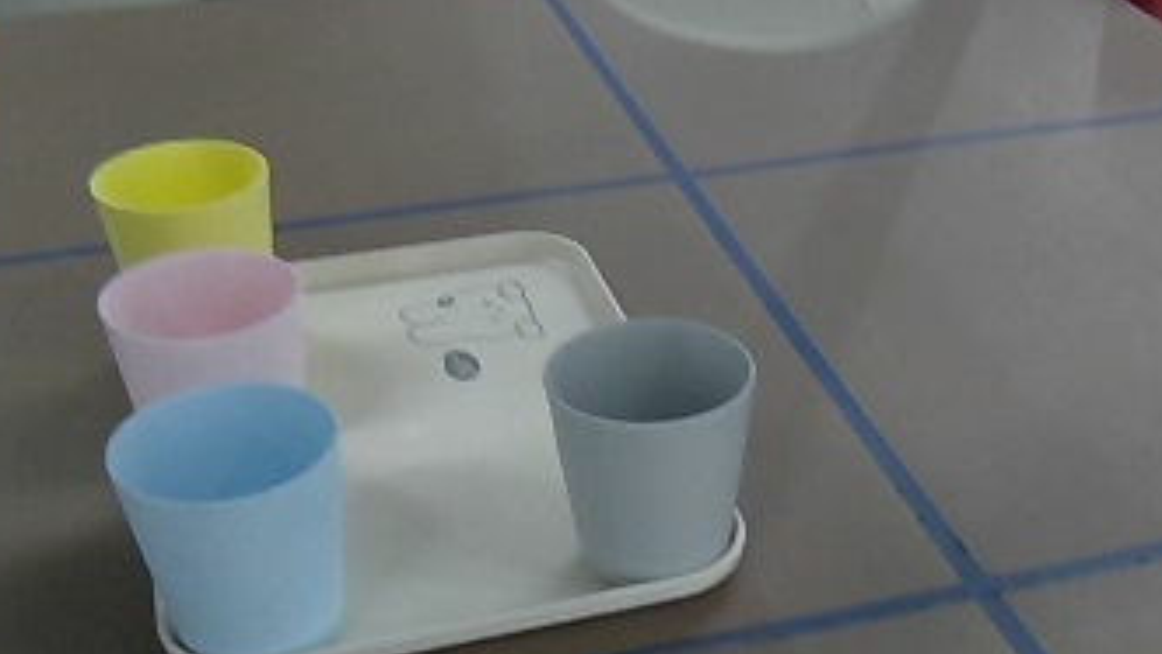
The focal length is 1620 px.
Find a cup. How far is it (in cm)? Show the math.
Location: (649, 396)
Edge pixels: (637, 319), (688, 573)
Size in pixels = √((688 − 637)² + (573 − 319)²) = 259 px
True size ≈ 10.0 cm
Depth = focal length × true size ÷ size in pixels = 1620 × 10.0 ÷ 259 = 62.5 cm
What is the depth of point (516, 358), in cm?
78.6
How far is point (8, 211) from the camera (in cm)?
92.2
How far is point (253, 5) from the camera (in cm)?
124.1
